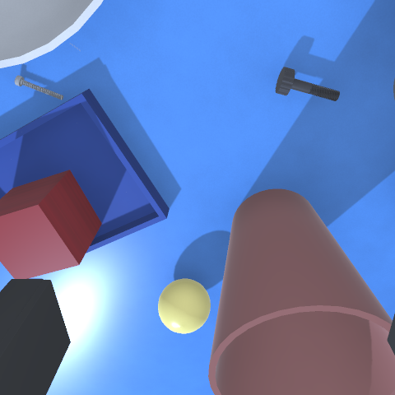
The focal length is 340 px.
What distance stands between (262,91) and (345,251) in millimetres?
137

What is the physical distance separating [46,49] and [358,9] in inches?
6.09

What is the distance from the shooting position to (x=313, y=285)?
0.14m

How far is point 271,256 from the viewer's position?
160 mm

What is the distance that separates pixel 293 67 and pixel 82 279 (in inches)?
8.73

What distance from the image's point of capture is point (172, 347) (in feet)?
1.04

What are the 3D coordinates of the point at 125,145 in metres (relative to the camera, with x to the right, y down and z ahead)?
(-0.045, -0.033, 0.220)

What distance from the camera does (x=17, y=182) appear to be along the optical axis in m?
0.24

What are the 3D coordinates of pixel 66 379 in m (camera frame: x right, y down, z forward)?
(-0.131, 0.183, 0.353)

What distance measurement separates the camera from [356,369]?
17.0 centimetres

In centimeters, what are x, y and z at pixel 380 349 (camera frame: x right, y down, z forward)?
(8.7, 7.2, 15.8)

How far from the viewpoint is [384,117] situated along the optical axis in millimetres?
202

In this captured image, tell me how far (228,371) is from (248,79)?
0.16 meters

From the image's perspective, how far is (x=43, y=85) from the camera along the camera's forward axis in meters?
0.21

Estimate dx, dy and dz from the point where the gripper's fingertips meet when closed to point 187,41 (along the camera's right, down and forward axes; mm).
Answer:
(-13, -116, 98)

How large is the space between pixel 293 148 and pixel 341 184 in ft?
0.14

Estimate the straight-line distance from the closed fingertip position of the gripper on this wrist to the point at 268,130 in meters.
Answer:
0.14

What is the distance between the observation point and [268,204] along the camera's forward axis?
0.21 meters

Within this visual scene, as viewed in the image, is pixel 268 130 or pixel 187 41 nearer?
pixel 187 41

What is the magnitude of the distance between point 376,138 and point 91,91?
0.577ft

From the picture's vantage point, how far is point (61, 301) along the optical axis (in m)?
0.30
